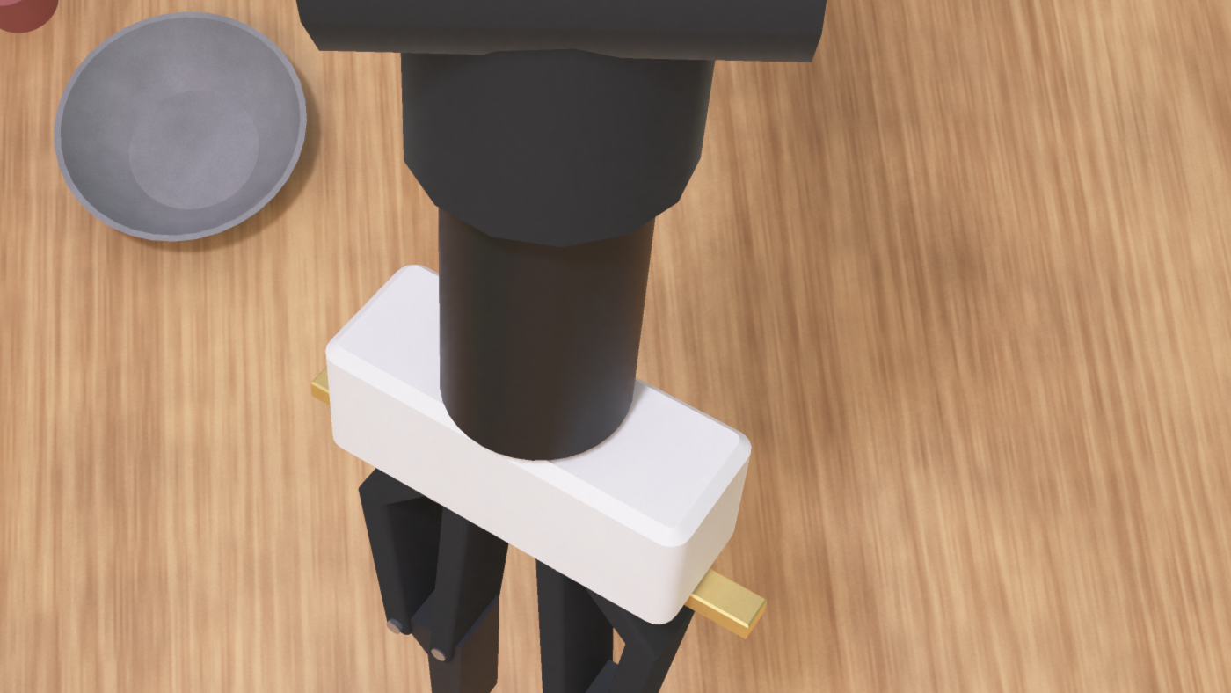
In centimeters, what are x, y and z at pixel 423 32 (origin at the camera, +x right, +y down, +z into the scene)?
(-3.0, -4.9, 28.6)

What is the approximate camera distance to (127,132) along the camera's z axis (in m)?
0.875

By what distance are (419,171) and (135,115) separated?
581 millimetres

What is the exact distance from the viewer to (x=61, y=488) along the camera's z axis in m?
0.825

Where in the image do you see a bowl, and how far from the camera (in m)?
(180, 126), 0.877 m

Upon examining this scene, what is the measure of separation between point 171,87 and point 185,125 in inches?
0.81

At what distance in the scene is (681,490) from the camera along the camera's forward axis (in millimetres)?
394

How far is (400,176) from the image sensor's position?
34.35 inches

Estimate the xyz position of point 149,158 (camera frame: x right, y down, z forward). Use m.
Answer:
(-0.222, -0.090, 0.872)

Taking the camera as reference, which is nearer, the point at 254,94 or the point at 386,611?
the point at 386,611

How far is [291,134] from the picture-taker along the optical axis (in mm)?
856

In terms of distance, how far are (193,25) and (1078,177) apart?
0.427 meters

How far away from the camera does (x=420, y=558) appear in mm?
490

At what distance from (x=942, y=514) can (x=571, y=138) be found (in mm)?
544

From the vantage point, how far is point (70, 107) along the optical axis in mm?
853

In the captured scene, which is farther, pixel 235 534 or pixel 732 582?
pixel 235 534

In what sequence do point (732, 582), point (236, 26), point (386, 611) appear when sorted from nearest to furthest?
point (732, 582) < point (386, 611) < point (236, 26)

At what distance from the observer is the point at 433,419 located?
1.330ft
